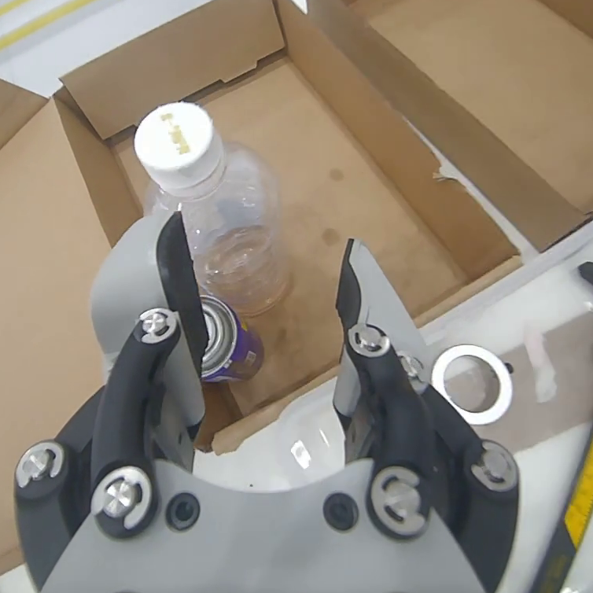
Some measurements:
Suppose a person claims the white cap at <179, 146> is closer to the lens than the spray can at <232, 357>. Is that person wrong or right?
right
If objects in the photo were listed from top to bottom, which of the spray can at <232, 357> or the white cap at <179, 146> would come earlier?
the white cap
